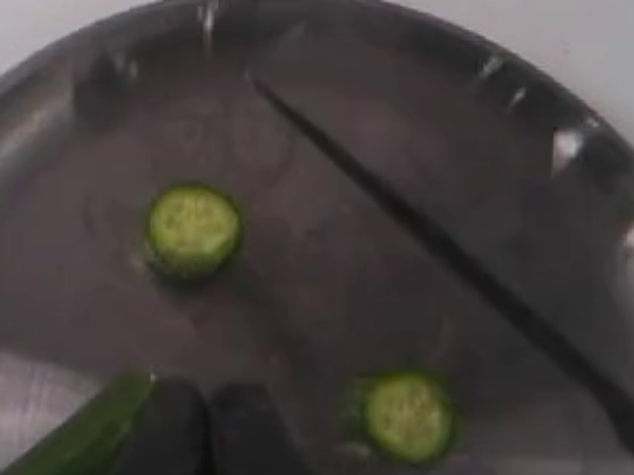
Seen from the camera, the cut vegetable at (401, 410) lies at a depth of 28.2 cm.
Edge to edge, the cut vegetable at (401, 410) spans 2.7 cm.
